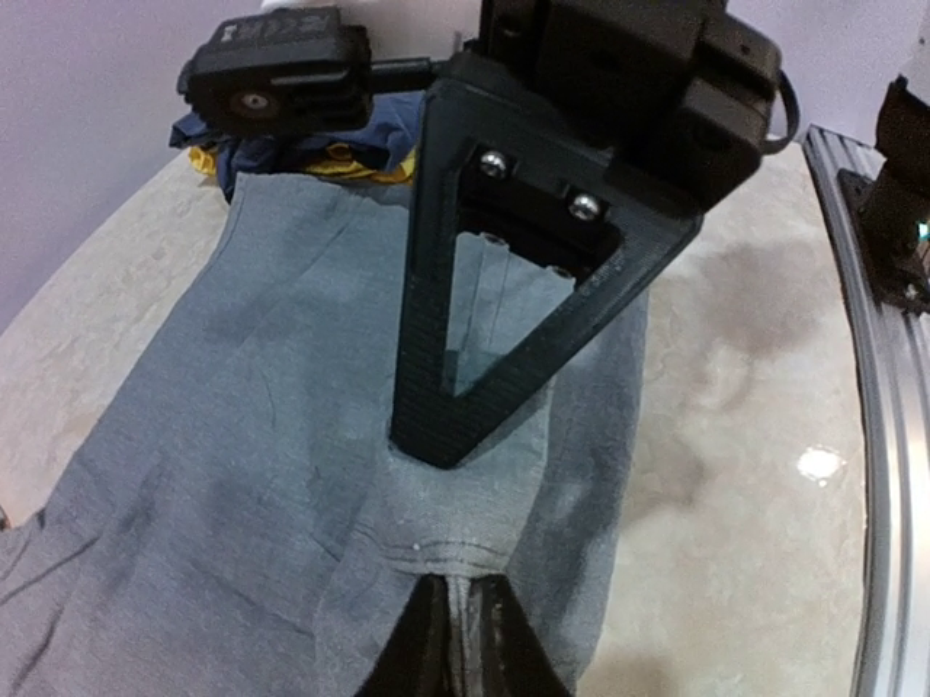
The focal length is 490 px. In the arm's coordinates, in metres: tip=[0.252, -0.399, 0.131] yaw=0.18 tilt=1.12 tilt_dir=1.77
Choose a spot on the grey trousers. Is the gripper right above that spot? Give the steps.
Grey trousers: pixel (234, 540)
Going straight down, the gripper lands at: (477, 642)
Error right in the picture ≈ -0.123 m
Error up in the picture ≈ 0.042 m
Picture right, in the arm's axes = (cos(yaw), sin(yaw)) = (cos(0.18), sin(0.18)) = (0.984, 0.179)
Picture up, in the arm's axes = (-sin(yaw), cos(yaw)) = (-0.179, 0.984)
Move = error right * picture right + error up * picture up = -0.123 * (0.984, 0.179) + 0.042 * (-0.179, 0.984) = (-0.129, 0.019) m
New position = tip + move = (0.252, -0.399) + (-0.129, 0.019) = (0.123, -0.380) m
Length of the move = sqrt((-0.129)^2 + 0.019^2) = 0.130 m
Lined up (within 0.02 m)? 0.130 >= 0.02, so no
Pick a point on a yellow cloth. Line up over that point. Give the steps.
Yellow cloth: pixel (337, 166)
Going straight down, the gripper lands at: (477, 642)
Error right in the picture ≈ -0.111 m
Error up in the picture ≈ 0.344 m
Picture right, in the arm's axes = (cos(yaw), sin(yaw)) = (cos(0.18), sin(0.18)) = (0.984, 0.179)
Picture up, in the arm's axes = (-sin(yaw), cos(yaw)) = (-0.179, 0.984)
Move = error right * picture right + error up * picture up = -0.111 * (0.984, 0.179) + 0.344 * (-0.179, 0.984) = (-0.171, 0.319) m
New position = tip + move = (0.252, -0.399) + (-0.171, 0.319) = (0.081, -0.080) m
Length of the move = sqrt((-0.171)^2 + 0.319^2) = 0.362 m
Lined up already (within 0.02 m)? 0.362 >= 0.02, so no
